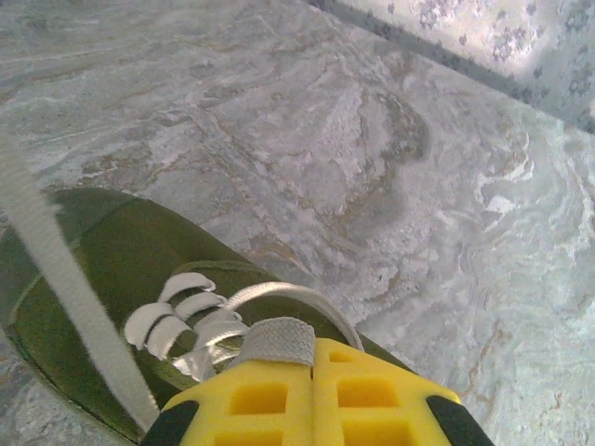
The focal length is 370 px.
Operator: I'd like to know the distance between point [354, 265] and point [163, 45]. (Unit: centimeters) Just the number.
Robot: 29.7
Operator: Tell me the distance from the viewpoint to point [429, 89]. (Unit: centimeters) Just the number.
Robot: 43.8
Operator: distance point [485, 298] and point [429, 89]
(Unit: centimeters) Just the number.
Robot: 27.8
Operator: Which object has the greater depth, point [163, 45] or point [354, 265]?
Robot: point [163, 45]
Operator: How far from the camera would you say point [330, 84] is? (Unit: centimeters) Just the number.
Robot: 39.5
